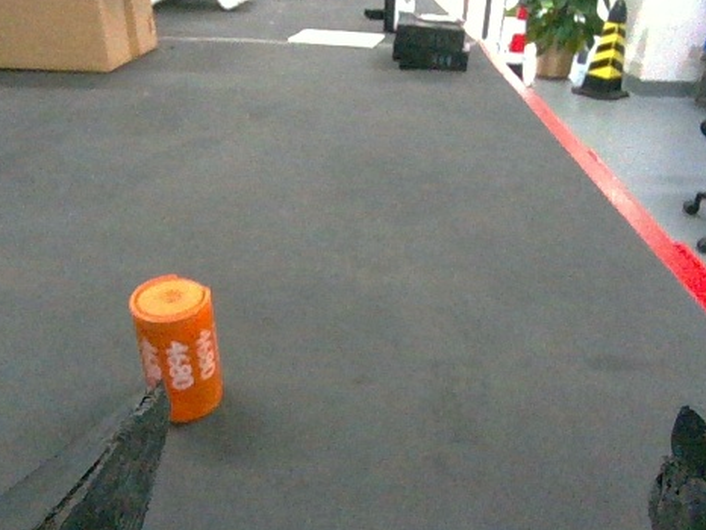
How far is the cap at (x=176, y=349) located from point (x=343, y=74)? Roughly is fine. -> 92 centimetres
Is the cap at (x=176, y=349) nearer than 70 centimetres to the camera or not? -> Yes
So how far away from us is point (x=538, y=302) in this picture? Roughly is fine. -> 51 centimetres
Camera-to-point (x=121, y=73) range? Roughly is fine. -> 113 centimetres
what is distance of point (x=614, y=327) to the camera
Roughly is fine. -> 48 centimetres
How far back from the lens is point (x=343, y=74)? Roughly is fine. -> 116 centimetres
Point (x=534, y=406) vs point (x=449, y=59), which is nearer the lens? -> Point (x=534, y=406)
